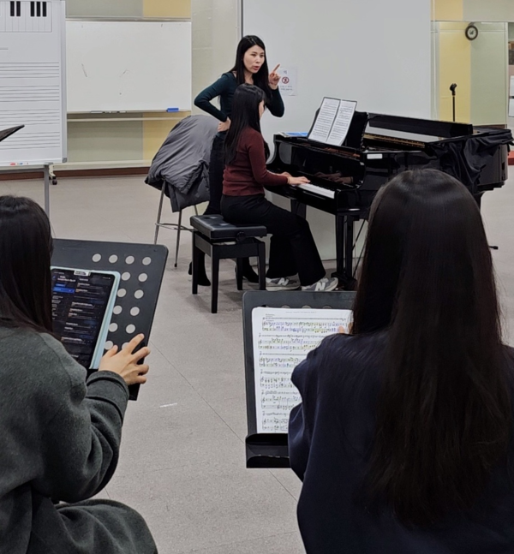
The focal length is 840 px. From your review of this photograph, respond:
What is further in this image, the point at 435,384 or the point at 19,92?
the point at 19,92

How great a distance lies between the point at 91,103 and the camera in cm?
1003

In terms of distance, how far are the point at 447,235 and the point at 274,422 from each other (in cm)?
56

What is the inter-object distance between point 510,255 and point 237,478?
12.4 feet

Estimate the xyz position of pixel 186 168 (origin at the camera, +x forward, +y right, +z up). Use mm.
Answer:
(5543, -468, 721)

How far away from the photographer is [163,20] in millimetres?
10141

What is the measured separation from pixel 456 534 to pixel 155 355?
2.98 m

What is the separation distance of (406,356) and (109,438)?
545 mm

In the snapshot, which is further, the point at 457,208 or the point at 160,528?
the point at 160,528

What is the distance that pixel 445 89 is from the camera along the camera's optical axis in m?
12.9

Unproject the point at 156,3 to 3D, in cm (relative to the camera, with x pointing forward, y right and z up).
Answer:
(1020, -123, 333)

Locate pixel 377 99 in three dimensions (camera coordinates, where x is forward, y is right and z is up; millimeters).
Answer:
(5895, 848, 1250)

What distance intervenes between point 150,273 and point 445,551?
85cm

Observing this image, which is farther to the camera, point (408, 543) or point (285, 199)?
point (285, 199)

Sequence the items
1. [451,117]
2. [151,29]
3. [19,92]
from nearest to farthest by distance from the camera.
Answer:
[19,92]
[151,29]
[451,117]

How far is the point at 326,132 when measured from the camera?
16.9ft

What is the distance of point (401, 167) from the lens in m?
4.73

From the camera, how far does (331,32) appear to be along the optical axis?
18.6ft

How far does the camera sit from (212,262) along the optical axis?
4699 mm

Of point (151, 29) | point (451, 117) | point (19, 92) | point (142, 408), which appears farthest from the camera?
point (451, 117)

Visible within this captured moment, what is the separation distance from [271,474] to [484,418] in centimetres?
178

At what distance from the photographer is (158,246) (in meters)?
1.83

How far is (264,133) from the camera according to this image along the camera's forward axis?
5.66 meters
